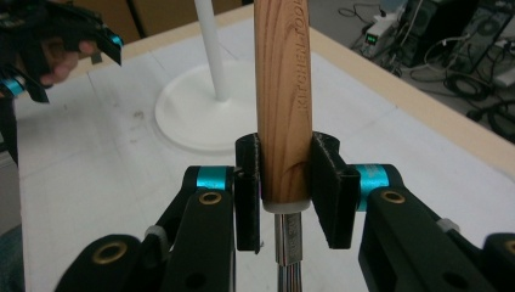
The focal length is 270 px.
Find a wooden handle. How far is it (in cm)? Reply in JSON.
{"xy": [281, 23], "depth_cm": 9.4}
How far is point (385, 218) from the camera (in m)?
0.06
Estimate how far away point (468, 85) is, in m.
1.39
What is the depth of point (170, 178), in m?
0.33
